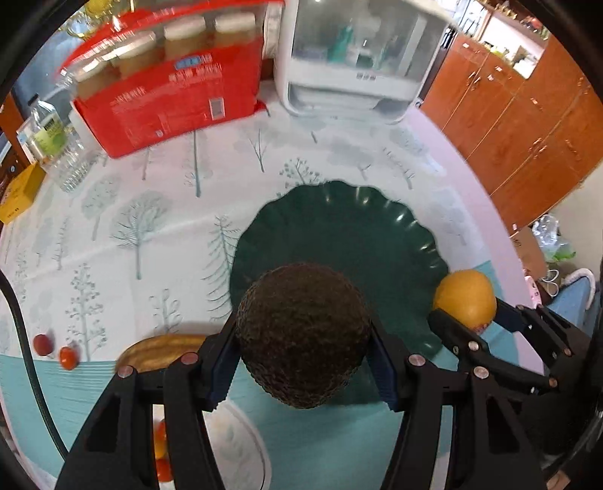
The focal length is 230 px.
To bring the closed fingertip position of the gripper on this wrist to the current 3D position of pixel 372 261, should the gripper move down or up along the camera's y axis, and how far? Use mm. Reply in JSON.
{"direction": "up", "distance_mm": 28}

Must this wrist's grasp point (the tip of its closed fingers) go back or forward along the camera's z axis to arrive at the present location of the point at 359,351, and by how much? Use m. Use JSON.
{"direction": "back", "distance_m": 0.039}

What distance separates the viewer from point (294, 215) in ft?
0.819

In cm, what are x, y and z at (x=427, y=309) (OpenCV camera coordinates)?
(14.1, 6.0, 22.5)

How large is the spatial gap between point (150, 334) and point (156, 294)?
0.145 feet

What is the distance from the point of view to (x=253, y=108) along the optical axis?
0.335 metres

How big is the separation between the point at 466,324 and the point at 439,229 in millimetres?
207

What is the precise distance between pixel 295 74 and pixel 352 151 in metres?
0.151

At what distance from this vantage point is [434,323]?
139mm

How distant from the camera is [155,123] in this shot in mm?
261

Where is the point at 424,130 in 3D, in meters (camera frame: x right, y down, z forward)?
(0.273, -0.275, 0.402)

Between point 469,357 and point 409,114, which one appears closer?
point 469,357

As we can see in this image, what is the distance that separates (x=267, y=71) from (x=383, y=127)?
0.280 meters

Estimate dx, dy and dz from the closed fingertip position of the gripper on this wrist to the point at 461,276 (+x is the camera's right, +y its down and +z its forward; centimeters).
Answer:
(11.6, -2.0, 0.6)

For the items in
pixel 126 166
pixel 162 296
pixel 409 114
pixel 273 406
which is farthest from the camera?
pixel 409 114

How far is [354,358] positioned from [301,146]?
313 mm

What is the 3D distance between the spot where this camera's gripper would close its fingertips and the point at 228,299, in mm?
119

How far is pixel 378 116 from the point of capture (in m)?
0.371

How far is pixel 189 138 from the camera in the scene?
1.017 ft

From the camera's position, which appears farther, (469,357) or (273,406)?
(273,406)

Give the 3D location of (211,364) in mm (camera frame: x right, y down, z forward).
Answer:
(-32, 39, 72)

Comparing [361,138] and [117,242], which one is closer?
[117,242]

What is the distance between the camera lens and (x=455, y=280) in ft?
0.449

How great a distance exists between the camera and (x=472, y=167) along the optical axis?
135.4 cm

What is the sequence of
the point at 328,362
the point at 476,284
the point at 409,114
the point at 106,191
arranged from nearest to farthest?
the point at 328,362 < the point at 476,284 < the point at 106,191 < the point at 409,114

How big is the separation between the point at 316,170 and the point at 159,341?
0.278 metres

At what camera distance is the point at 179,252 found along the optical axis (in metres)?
0.237
